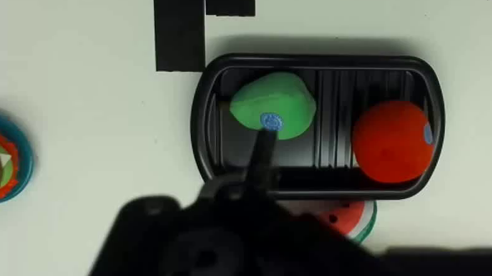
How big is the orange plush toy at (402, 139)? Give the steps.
Actual size ≈ 7.7 cm
Edges: (353, 150), (432, 134)
Size in the image = √((432 - 353)² + (150 - 134)²) = 81 px
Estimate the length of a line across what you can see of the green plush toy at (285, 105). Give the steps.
Actual size ≈ 7.7 cm
Edges: (240, 89), (313, 116)
Size in the image = √((313 - 240)² + (116 - 89)²) = 78 px
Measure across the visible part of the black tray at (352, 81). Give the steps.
Actual size ≈ 15.1 cm
Edges: (316, 198), (318, 56)
Size in the image = √((318 - 316)² + (198 - 56)²) = 142 px
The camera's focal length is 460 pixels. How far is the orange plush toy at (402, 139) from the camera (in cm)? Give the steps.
Distance = focal length × actual size / size in the image = 460 × 7.7 / 81 = 43.7 cm
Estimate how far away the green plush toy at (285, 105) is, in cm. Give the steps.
Distance = focal length × actual size / size in the image = 460 × 7.7 / 78 = 45.4 cm
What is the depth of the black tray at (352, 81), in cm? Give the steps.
Distance = focal length × actual size / size in the image = 460 × 15.1 / 142 = 48.9 cm
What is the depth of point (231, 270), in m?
0.117
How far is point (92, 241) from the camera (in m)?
0.509
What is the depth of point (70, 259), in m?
0.510
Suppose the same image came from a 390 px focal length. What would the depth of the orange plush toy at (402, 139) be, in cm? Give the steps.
Distance = focal length × actual size / size in the image = 390 × 7.7 / 81 = 37.1 cm
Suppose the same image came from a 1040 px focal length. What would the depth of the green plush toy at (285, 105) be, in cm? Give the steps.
Distance = focal length × actual size / size in the image = 1040 × 7.7 / 78 = 102.7 cm
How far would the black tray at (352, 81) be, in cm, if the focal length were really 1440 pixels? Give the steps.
Distance = focal length × actual size / size in the image = 1440 × 15.1 / 142 = 153.1 cm
